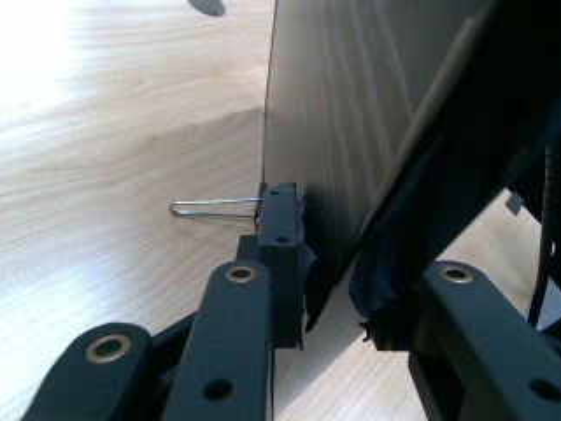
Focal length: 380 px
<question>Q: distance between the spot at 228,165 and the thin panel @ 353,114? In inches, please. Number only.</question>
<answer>11.1</answer>
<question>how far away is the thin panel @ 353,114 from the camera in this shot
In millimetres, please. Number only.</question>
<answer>73</answer>
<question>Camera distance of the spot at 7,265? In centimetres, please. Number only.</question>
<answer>23.2</answer>
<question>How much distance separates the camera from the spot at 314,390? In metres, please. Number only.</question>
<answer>0.272</answer>
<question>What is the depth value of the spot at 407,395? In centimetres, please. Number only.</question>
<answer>30.1</answer>
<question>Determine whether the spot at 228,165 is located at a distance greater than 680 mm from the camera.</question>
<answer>No</answer>
